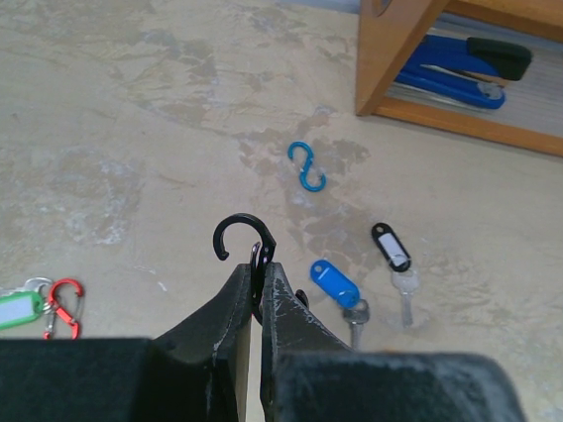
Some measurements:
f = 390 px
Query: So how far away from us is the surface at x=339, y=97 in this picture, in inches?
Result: 15.6 in.
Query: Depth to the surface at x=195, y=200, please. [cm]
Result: 33.1 cm.
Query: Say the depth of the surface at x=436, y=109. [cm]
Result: 39.0 cm.
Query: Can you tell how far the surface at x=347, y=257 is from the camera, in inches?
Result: 13.3 in.
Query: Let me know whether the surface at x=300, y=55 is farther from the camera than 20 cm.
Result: Yes.
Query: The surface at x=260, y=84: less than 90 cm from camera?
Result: Yes.
